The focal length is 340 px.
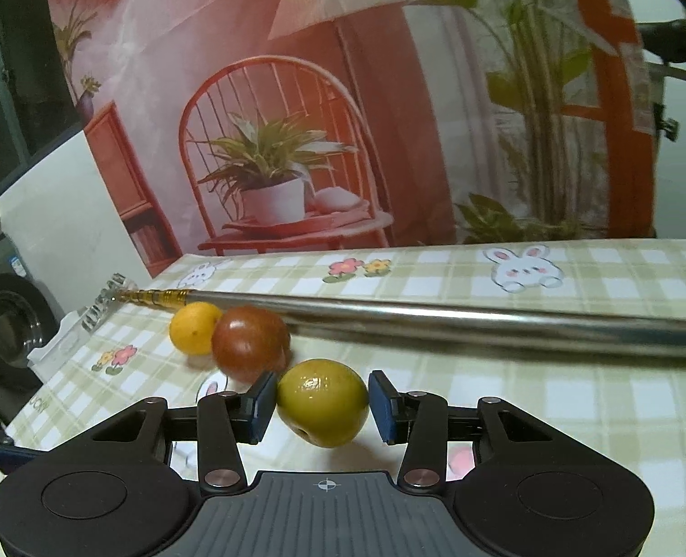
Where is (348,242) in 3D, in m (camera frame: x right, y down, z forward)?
(0.010, -0.069, 0.656)

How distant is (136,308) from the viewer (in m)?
0.477

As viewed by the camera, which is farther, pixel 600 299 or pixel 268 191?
pixel 268 191

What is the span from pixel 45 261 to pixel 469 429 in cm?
171.0

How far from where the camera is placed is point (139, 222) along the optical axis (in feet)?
2.627

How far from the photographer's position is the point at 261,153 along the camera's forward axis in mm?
603

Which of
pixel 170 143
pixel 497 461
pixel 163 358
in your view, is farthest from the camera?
pixel 170 143

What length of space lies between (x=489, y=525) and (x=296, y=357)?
0.834ft

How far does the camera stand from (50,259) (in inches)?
43.39

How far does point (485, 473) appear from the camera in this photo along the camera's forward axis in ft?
0.172

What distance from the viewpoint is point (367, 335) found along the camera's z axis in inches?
11.07

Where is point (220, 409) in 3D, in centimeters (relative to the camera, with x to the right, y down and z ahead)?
(-3.5, 3.7, 8.8)

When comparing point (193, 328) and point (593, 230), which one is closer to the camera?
point (193, 328)

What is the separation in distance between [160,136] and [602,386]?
83.6 centimetres

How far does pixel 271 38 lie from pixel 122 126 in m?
0.452

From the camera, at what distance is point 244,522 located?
40mm

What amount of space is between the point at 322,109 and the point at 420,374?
0.466 meters

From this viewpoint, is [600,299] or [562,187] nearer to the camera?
[600,299]

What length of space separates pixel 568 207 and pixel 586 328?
0.387m

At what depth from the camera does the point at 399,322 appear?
0.835 ft

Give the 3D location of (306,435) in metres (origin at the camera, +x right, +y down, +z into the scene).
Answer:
(-0.016, 0.070, 0.141)

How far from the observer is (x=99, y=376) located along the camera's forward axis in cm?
33.5

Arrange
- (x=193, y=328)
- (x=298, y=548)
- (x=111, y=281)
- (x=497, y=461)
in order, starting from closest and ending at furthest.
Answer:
(x=298, y=548), (x=497, y=461), (x=193, y=328), (x=111, y=281)
